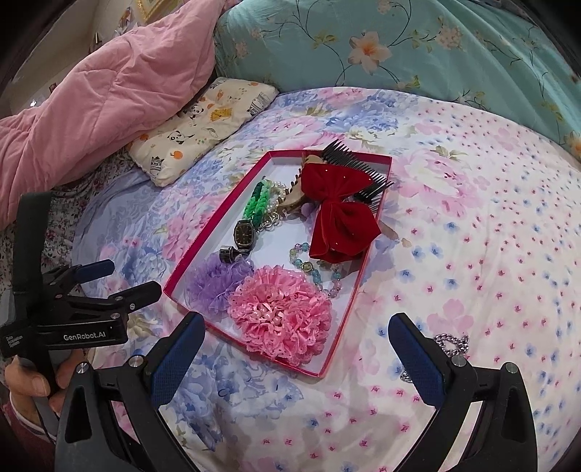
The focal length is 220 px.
The surface at (314, 191) — depth?
[a] 0.121 m
[b] 0.241 m
[c] 0.479 m

b

Nearer to camera: the surface at (185, 279), or the surface at (129, 190)?
[a] the surface at (185, 279)
[b] the surface at (129, 190)

a

does the camera sit more than 0.1 m from the surface at (444, 305)
[a] No
[b] Yes

b

In this picture, how far from the camera is the surface at (281, 299)?
[a] 0.190 m
[b] 0.093 m

a

Depth to the surface at (184, 281), please.
[a] 0.263 m
[b] 0.529 m

a

Range to the surface at (223, 315)?
[a] 0.107 m
[b] 0.454 m
[c] 0.221 m

c

How far off is the surface at (185, 279) from the surface at (281, 299)?
[a] 0.102 m
[b] 0.332 m
[c] 0.151 m
[d] 0.224 m

c

